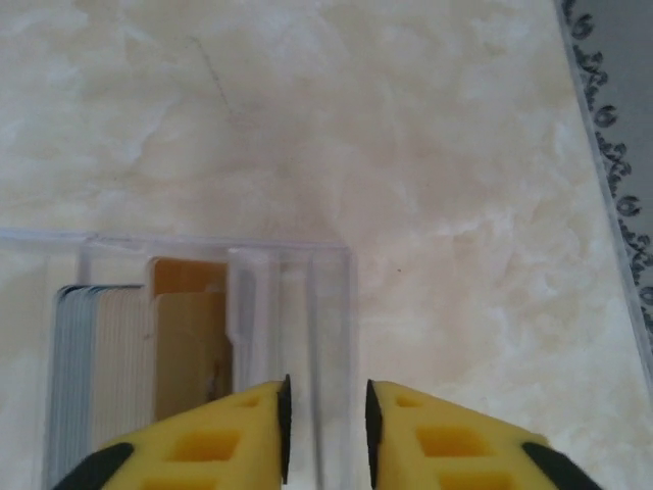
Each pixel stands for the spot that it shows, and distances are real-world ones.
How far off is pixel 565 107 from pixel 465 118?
0.199ft

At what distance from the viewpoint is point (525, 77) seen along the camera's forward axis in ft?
0.647

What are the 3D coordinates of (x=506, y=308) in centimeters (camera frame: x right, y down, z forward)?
(8.2, 2.7, 18.3)

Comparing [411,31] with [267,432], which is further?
[411,31]

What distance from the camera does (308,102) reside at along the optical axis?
166 millimetres

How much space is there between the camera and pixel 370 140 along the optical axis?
17.2 cm

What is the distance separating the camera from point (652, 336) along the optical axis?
261 mm

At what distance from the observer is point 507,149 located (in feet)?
0.626

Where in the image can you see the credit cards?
(101,366)

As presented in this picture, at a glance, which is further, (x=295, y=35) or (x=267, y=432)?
(x=295, y=35)

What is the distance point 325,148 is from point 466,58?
8.6cm

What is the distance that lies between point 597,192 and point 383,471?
19.5 cm

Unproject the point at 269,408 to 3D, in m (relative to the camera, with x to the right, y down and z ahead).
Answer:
(-0.011, 0.030, 0.076)

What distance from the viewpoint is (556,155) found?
19.8 centimetres

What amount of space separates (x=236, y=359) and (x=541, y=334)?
0.458 ft

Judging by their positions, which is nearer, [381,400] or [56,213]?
[381,400]

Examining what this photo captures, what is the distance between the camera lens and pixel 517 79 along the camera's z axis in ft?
0.642

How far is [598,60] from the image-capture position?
0.254 m
